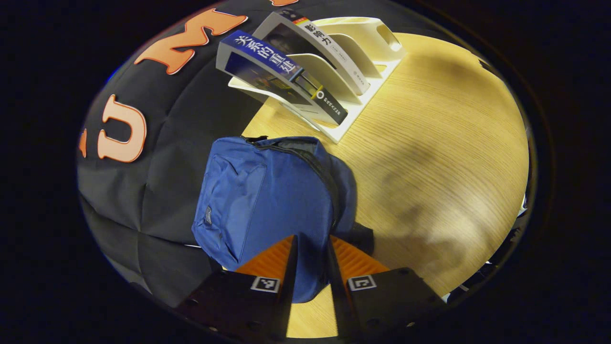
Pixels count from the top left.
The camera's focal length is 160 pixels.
Weighing the wooden table at column 429, row 143 against the blue schoolbag at column 267, row 201 for camera distance, the nearer is the wooden table.
Looking through the camera, the spot at column 205, row 257 is about 53 cm away.
Of the spot at column 319, row 69 and the spot at column 190, row 216, the more remote from the camera is the spot at column 190, row 216.
The spot at column 333, row 231 lies at roughly 16 cm from the camera.
